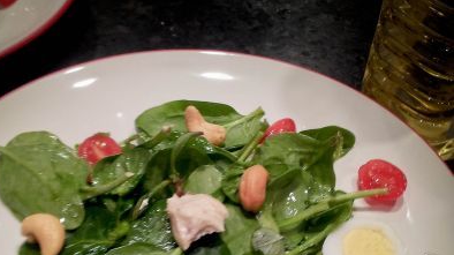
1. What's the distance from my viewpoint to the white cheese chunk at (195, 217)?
It's roughly 0.296 m from the lens.
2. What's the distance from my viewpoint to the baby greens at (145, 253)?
It's roughly 0.302 m from the lens.
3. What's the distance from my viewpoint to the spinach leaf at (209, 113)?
It's roughly 0.359 m from the lens.
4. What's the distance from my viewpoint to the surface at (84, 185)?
It's roughly 0.330 m from the lens.
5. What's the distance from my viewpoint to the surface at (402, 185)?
It's roughly 0.331 m from the lens.
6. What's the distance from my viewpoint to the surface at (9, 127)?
It's roughly 0.352 m from the lens.
